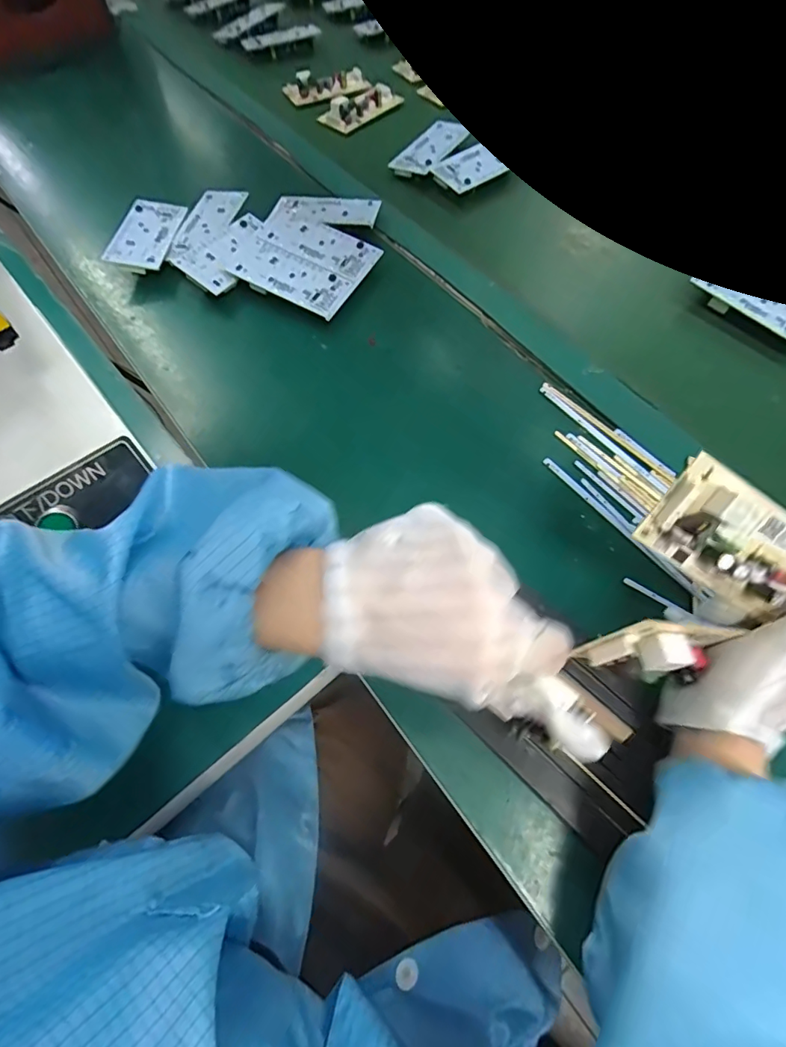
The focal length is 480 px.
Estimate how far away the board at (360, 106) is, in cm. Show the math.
Edge pixels: (321, 124), (390, 87)
Actual size: about 10.6 cm
Apparent size = sqrt((390 - 321)^2 + (124 - 87)^2) = 78 px
Distance = focal length * actual size / apparent size = 480 * 10.6 / 78 = 65.2 cm
